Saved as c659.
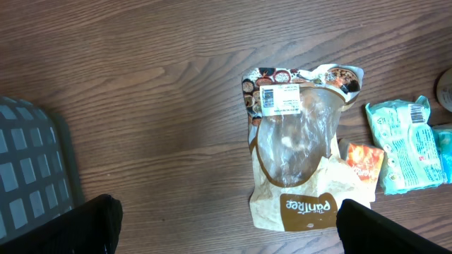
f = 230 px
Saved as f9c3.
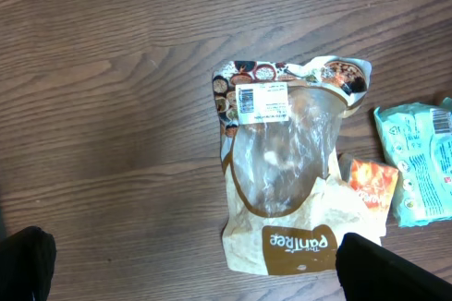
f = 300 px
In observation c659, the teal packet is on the right.
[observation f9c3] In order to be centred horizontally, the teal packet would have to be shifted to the left.
